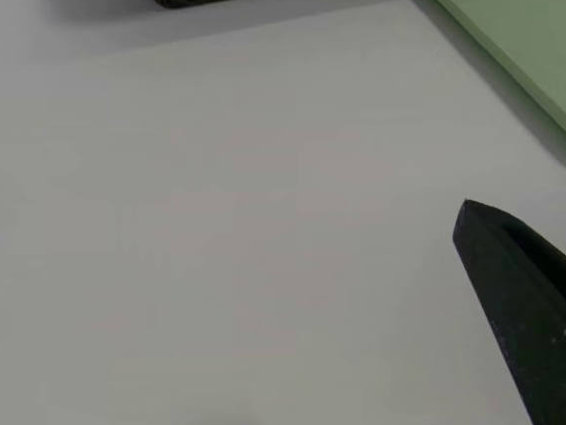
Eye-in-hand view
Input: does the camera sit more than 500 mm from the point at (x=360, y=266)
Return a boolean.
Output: false
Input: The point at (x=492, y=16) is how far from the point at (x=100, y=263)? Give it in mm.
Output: 293 mm
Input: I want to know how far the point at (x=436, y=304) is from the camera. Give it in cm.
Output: 25.7 cm
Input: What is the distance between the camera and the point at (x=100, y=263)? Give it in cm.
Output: 27.8 cm
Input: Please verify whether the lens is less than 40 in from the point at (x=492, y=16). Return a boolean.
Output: true
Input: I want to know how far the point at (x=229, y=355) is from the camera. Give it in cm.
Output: 24.0 cm
